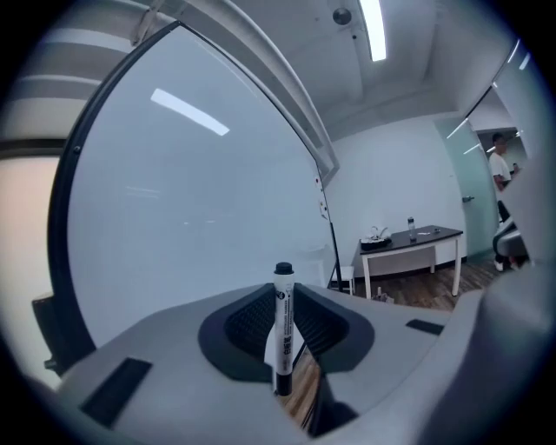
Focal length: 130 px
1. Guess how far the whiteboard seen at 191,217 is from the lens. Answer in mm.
136 mm.
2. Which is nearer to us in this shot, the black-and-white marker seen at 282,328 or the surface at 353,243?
The black-and-white marker seen at 282,328.
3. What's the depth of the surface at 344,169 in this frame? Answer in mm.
1967 mm.
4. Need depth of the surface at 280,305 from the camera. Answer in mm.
103 mm.
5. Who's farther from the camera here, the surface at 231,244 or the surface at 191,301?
The surface at 231,244.
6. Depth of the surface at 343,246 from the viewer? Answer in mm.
1996 mm.
